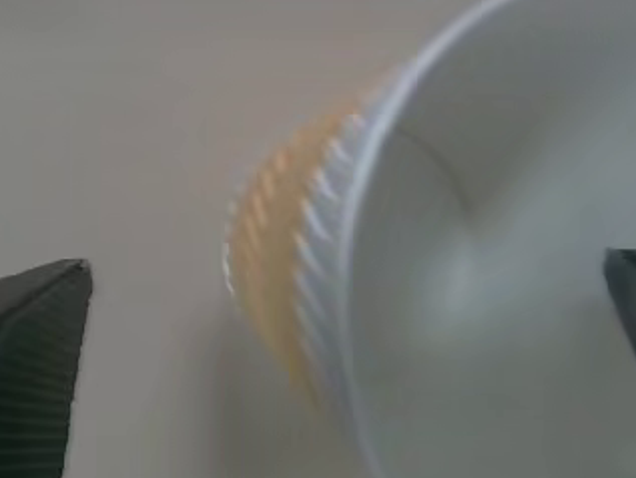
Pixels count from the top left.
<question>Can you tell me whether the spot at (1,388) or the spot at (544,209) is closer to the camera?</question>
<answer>The spot at (1,388) is the nearer one.</answer>
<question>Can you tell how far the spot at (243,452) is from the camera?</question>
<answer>That's 157 mm.</answer>
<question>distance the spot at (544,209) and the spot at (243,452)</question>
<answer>They're about 74 mm apart.</answer>
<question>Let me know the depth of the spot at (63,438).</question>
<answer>92 mm from the camera.</answer>
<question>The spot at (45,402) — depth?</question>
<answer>The camera is 84 mm from the spot at (45,402).</answer>
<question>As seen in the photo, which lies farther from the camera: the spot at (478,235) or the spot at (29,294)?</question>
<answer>The spot at (478,235) is more distant.</answer>
